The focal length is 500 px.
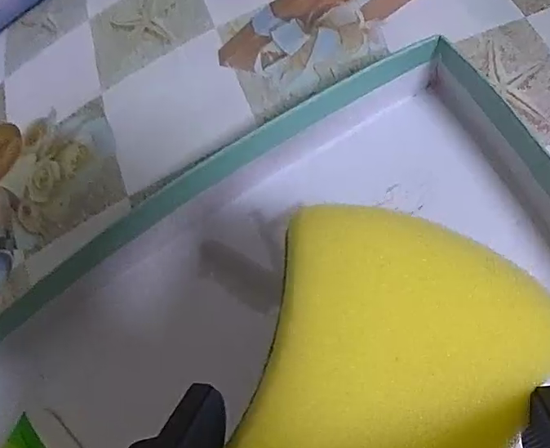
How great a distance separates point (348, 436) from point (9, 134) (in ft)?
0.83

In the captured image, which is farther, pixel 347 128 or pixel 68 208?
pixel 68 208

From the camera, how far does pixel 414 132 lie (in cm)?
19.3

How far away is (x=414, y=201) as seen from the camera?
185mm

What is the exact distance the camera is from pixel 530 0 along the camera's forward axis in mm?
200

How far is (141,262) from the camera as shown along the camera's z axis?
20.8 cm

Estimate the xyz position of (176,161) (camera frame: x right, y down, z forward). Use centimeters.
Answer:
(-4.4, -2.8, 22.0)

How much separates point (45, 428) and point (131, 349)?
0.207 ft

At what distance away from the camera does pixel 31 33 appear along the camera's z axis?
11.10 inches

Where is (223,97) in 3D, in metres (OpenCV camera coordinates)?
(-0.024, -0.057, 0.223)

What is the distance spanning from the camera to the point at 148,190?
0.722ft

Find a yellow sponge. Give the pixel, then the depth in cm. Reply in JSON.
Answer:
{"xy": [392, 400], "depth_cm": 10.2}

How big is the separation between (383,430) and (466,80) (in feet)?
0.43

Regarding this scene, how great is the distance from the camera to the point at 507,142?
0.17 m

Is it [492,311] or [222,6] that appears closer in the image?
[492,311]

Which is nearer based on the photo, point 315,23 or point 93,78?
point 315,23

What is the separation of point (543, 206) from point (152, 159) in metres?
0.17

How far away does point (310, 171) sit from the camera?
0.20m
